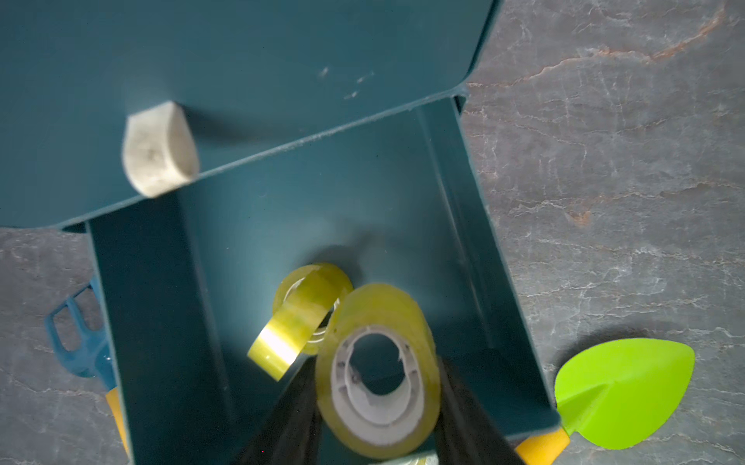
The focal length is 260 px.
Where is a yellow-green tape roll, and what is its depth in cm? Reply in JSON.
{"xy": [381, 425], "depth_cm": 7.8}
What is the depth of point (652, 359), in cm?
20.4
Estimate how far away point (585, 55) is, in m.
0.24
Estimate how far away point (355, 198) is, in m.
0.17
